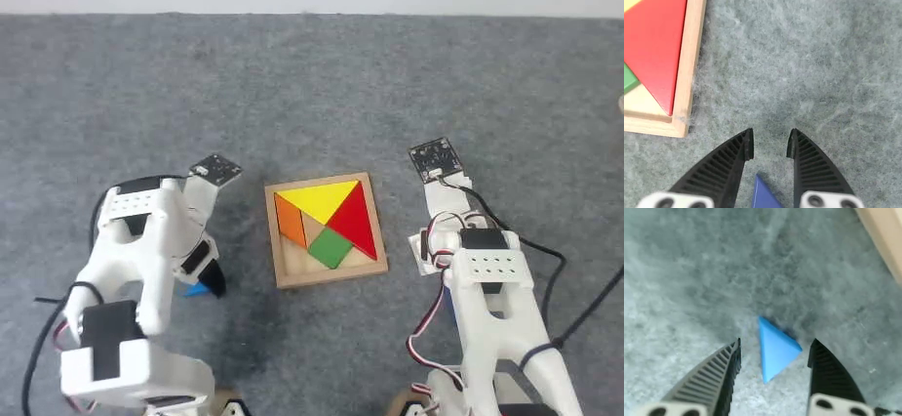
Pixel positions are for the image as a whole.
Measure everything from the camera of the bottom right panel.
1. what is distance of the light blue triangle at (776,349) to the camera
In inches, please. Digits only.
4.6
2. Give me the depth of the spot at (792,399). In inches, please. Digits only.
5.9
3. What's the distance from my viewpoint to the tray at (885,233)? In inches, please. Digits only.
3.5
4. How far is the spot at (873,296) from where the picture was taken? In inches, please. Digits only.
4.4
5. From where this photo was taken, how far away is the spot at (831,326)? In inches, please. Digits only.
4.7
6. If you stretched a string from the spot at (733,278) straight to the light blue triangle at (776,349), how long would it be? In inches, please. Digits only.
1.9
